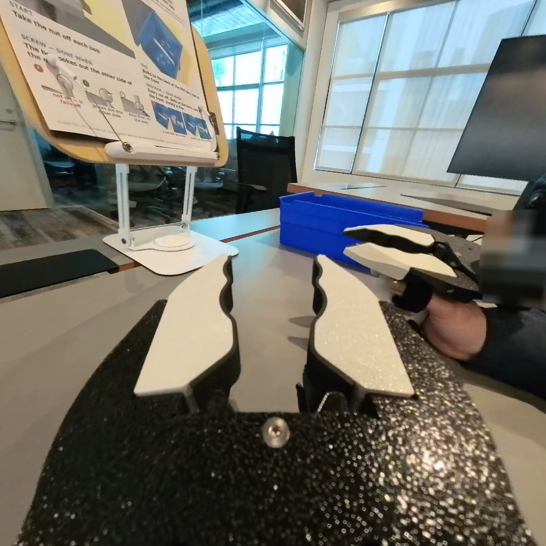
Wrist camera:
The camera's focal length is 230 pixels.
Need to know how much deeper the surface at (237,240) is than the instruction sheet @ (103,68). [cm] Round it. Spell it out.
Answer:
twenty-five centimetres
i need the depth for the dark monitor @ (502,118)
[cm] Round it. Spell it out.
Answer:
one hundred ninety-one centimetres
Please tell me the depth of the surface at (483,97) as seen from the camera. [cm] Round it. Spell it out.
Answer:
one hundred ninety-four centimetres
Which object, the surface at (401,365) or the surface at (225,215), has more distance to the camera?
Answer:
the surface at (225,215)
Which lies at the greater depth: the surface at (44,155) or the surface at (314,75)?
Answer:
the surface at (314,75)
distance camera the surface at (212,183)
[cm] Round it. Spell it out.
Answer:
three hundred thirty-one centimetres
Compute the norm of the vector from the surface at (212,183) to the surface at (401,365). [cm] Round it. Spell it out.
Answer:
three hundred sixty-two centimetres
